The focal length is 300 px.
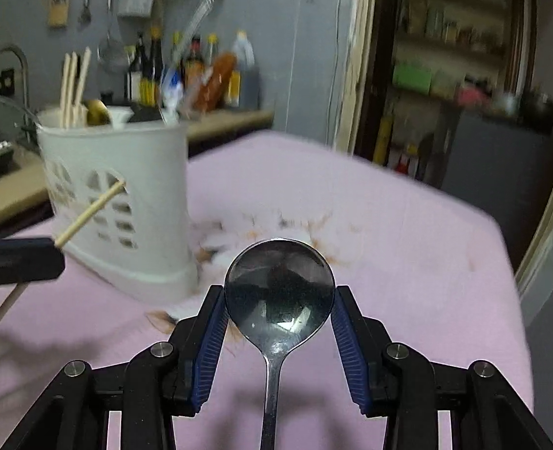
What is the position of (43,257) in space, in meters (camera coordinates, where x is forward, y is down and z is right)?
(0.102, 0.015, -0.102)

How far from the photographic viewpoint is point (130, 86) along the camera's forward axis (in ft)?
2.735

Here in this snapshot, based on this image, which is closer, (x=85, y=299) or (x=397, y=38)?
(x=85, y=299)

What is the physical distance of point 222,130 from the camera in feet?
2.293

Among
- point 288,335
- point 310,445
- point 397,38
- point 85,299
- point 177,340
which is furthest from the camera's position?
point 397,38

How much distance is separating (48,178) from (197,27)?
0.943m

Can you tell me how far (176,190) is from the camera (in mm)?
183

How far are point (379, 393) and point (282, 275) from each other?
0.056m

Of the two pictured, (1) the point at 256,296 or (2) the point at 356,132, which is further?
(2) the point at 356,132

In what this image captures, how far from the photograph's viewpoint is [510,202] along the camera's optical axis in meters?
0.960

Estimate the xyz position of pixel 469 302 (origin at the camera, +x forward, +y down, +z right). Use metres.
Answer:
(0.227, 0.072, 0.176)

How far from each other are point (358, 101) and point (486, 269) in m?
0.675

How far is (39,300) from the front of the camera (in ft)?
0.591

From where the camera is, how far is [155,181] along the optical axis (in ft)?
0.556

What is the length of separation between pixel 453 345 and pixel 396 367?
6.49 inches

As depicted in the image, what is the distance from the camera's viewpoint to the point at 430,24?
1.464 m

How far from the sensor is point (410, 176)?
1682mm

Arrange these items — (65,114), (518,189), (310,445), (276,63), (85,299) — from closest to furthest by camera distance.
(310,445), (85,299), (65,114), (276,63), (518,189)

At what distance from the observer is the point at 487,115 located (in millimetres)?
877

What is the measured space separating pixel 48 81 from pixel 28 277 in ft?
3.017

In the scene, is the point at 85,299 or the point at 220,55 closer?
the point at 85,299

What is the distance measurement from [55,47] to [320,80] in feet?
2.725

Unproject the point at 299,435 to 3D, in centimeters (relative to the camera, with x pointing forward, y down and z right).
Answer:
(13.4, 11.5, 1.2)
